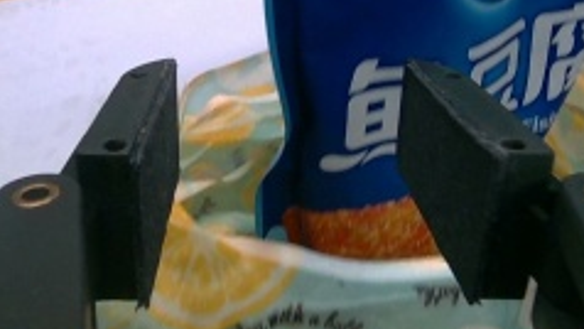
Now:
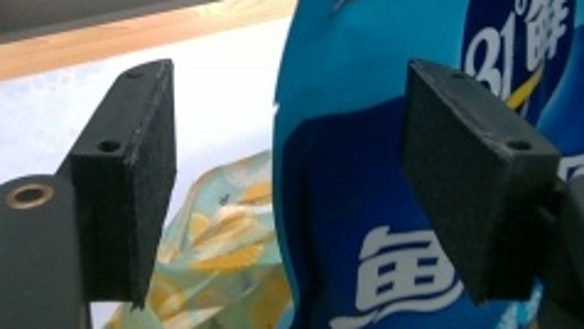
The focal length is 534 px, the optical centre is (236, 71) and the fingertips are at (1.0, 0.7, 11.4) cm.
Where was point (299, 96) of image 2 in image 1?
out of view
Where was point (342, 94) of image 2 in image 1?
out of view
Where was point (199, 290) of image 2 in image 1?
[194, 162]
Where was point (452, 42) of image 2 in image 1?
out of view
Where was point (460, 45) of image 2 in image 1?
out of view
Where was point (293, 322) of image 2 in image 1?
[283, 158]
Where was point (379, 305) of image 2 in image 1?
[367, 146]
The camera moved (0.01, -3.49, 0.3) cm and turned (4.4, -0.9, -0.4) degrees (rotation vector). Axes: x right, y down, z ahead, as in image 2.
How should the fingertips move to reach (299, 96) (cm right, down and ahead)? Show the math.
In image 1: out of view, so can't triangulate
Depth ≈ 12.2 cm
Right of the camera = (x - centre x) × depth / focal length = (299 - 236) × 12.2 / 534 = 1.4 cm
Down from the camera = (y - centre y) × depth / focal length = (96 - 71) × 12.2 / 534 = 0.6 cm
Offset = (right, down, depth) - fingertips = (1.4, 0.6, 12.2) - (1.0, 0.7, 11.4) = (0.4, -0.1, 0.8) cm
Would the fingertips close on that exact spot? maybe
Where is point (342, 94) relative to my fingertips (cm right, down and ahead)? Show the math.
In image 1: out of view, so can't triangulate
Depth ≈ 12.6 cm
Right of the camera = (x - centre x) × depth / focal length = (342 - 236) × 12.6 / 534 = 2.5 cm
Down from the camera = (y - centre y) × depth / focal length = (94 - 71) × 12.6 / 534 = 0.5 cm
Offset = (right, down, depth) - fingertips = (2.5, 0.5, 12.6) - (1.0, 0.7, 11.4) = (1.5, -0.2, 1.2) cm
Would the fingertips close on that exact spot? maybe
